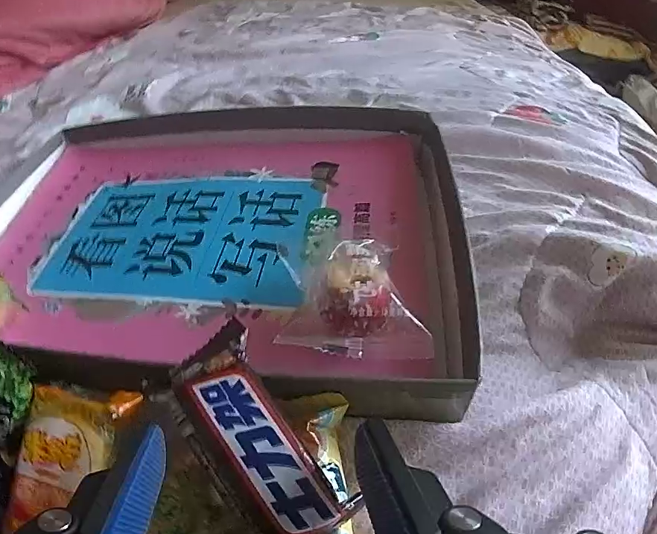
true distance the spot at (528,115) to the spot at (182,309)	387 millimeters
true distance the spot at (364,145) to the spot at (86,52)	730 millimeters
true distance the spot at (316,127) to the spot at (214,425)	254 millimeters
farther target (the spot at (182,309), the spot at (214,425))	the spot at (182,309)
